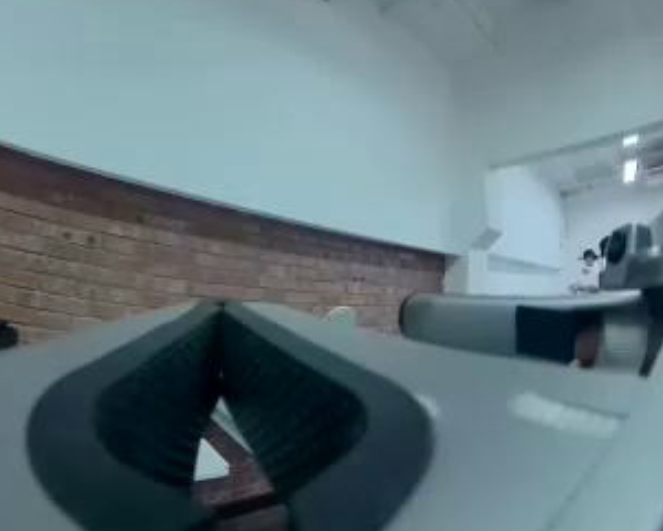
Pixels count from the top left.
Query: How much further from the camera does the spot at pixel (172, 38) appear to be than the spot at pixel (287, 439)?
Result: The offset in depth of the spot at pixel (172, 38) relative to the spot at pixel (287, 439) is 82.4 centimetres.
Query: Give the depth of the spot at pixel (122, 305) relative to the camera.
Result: The estimated depth of the spot at pixel (122, 305) from the camera is 103.5 centimetres.
Query: What's the depth to the spot at pixel (31, 109)?
Result: The estimated depth of the spot at pixel (31, 109) from the camera is 62.3 centimetres.
Query: Can you tell if the spot at pixel (186, 27) is more than 60 centimetres away from the camera?
Result: yes
